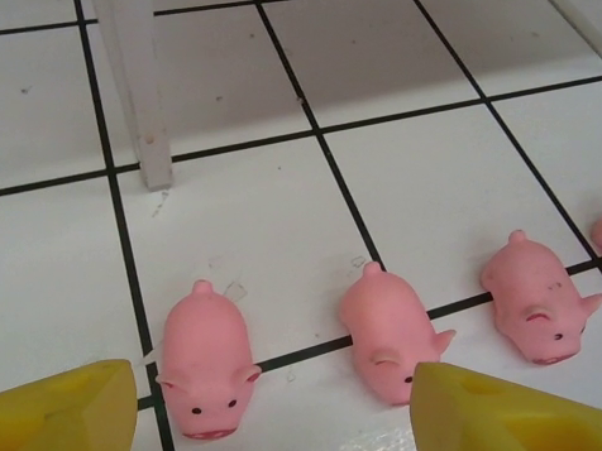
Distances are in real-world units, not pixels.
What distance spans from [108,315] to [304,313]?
0.247 ft

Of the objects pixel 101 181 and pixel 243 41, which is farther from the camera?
pixel 243 41

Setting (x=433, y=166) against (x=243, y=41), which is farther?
(x=243, y=41)

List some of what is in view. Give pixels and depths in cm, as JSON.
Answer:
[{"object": "white shelf leg", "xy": [129, 36], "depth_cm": 14.3}]

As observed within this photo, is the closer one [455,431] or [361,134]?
[455,431]

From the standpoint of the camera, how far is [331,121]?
25.1 centimetres

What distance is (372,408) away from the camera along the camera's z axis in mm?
187

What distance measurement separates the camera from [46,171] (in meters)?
0.210

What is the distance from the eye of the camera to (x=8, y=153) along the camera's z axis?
0.693ft

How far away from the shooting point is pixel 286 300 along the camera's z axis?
0.662 ft

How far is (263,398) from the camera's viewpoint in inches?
7.17

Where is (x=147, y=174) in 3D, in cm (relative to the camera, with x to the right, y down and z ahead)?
(-6.3, -2.1, 20.2)

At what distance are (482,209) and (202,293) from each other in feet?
0.461

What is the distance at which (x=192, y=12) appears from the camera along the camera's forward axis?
27.4 cm

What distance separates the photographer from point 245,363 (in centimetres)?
16.6

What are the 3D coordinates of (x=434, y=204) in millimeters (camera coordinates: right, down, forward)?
(62, -10, 237)

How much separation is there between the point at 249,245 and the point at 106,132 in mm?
88

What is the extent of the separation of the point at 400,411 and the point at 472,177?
0.119 m
